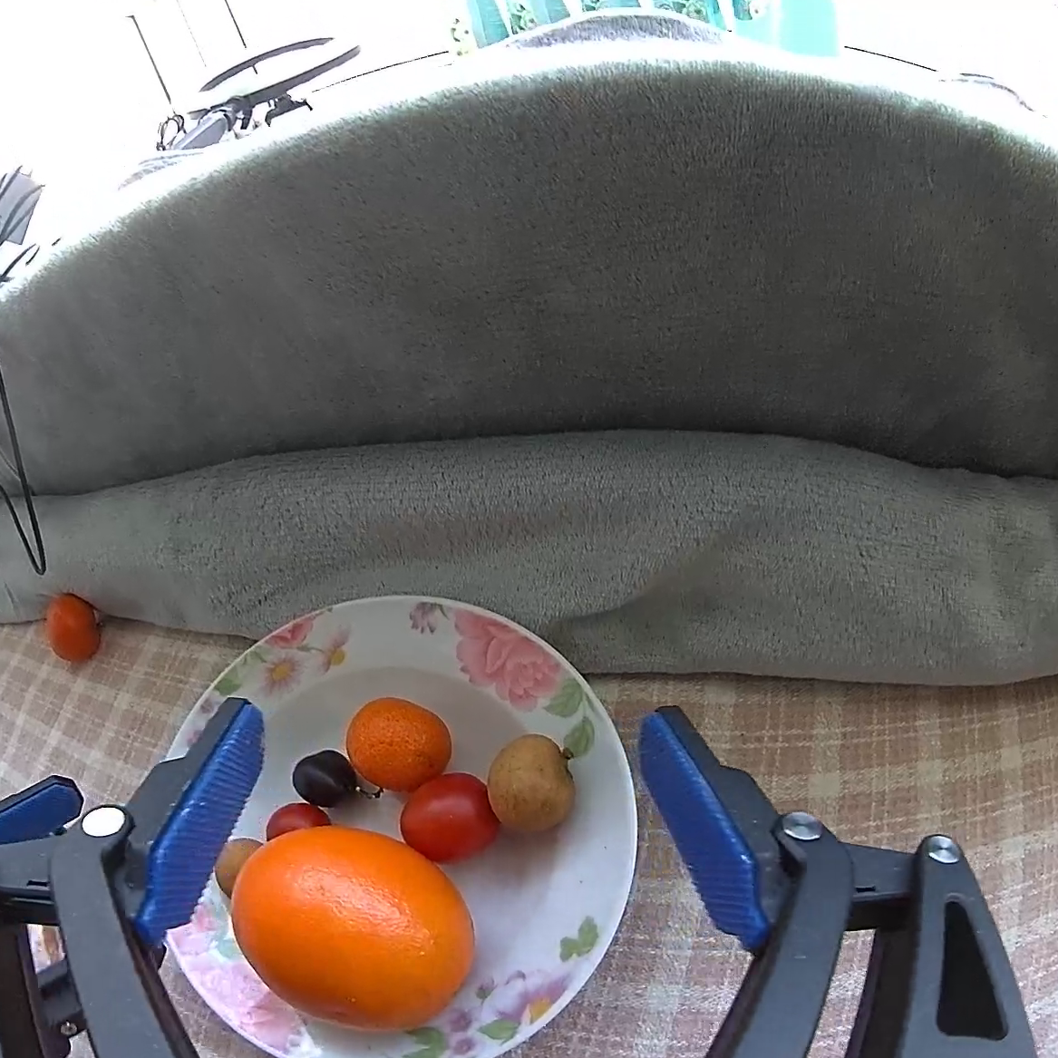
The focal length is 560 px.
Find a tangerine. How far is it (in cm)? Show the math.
Pixel: (399, 744)
Opposite edges: (350, 721), (445, 768)
Size in pixels = √((445 - 350)² + (768 - 721)²) = 106 px
True size ≈ 3.6 cm
Distance = focal length · true size / size in pixels = 560 · 3.6 / 106 = 19.0 cm
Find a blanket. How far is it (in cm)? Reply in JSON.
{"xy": [536, 533], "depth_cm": 19.4}
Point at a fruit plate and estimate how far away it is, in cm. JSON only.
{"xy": [613, 787], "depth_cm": 15.5}
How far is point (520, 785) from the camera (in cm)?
15.3
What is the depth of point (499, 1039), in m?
0.115
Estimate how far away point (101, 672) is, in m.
0.289
